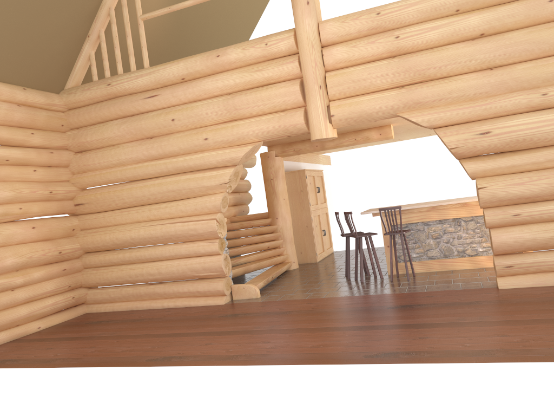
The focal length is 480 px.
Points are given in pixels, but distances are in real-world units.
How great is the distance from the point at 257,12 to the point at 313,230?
6773 mm

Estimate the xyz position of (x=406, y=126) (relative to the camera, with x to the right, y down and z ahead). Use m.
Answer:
(3.09, -1.94, 11.45)

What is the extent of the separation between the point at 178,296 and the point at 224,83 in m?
3.97

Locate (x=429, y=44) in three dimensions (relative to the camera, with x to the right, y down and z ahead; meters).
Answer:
(2.32, -2.48, 7.28)

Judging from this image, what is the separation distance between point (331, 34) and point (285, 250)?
5.51m

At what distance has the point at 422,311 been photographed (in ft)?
20.7

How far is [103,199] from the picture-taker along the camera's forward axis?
9.38 m

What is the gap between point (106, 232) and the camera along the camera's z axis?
30.5 feet

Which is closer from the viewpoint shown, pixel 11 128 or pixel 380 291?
pixel 380 291

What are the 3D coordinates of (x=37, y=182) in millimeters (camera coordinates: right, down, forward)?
(-4425, -475, 8868)

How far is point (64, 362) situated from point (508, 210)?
6448 millimetres

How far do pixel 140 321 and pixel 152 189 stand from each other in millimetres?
2433

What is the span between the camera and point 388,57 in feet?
24.8

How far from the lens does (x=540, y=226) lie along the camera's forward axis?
683cm

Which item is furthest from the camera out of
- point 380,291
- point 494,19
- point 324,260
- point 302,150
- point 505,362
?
point 324,260

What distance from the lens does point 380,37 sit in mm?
7465

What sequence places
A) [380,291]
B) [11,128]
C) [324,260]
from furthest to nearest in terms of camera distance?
1. [324,260]
2. [11,128]
3. [380,291]

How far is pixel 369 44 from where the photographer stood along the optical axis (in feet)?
24.6

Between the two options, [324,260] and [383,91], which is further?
[324,260]

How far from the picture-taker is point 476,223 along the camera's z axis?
871cm

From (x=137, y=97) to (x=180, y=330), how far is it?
14.7 feet

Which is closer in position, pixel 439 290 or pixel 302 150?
pixel 439 290

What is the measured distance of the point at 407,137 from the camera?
14192 mm
